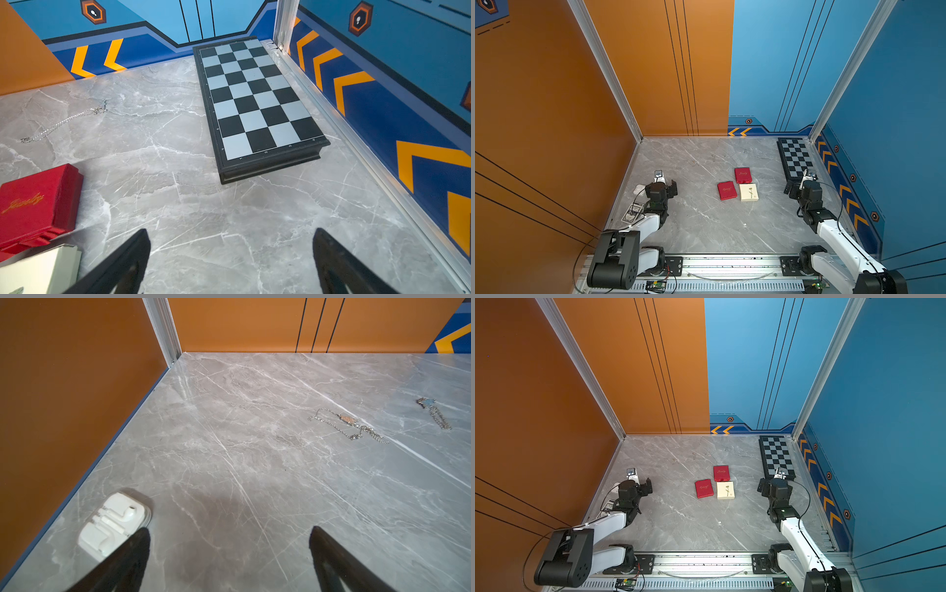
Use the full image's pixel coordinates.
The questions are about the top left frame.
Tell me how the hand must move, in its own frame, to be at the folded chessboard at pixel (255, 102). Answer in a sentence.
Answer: Using the gripper's own axes, the move from the fingertips to the folded chessboard at pixel (255, 102) is 38 millimetres to the right, 22 millimetres up and 215 millimetres forward.
